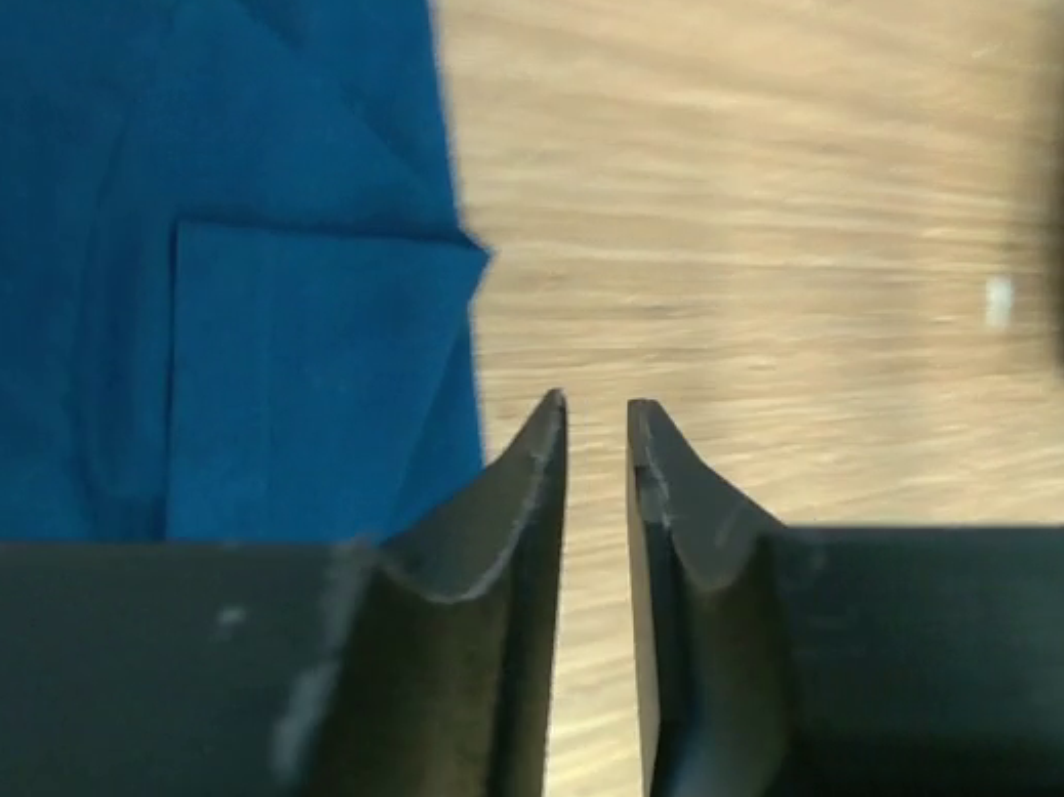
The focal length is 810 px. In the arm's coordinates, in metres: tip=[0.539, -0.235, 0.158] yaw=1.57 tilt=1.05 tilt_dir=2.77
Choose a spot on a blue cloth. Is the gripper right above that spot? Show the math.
Blue cloth: pixel (222, 267)
Spot straight below the gripper: (397, 390)
Error right in the picture ≈ -0.051 m
Error up in the picture ≈ 0.034 m
Picture right, in the arm's axes = (cos(yaw), sin(yaw)) = (cos(1.57), sin(1.57)) = (0.001, 1.000)
Picture up, in the arm's axes = (-sin(yaw), cos(yaw)) = (-1.000, 0.001)
Move = error right * picture right + error up * picture up = -0.051 * (0.001, 1.000) + 0.034 * (-1.000, 0.001) = (-0.034, -0.051) m
New position = tip + move = (0.539, -0.235) + (-0.034, -0.051) = (0.505, -0.286) m
Distance to move = sqrt((-0.034)^2 + (-0.051)^2) = 0.061 m
Lined up (within 0.02 m)? 0.061 >= 0.02, so no
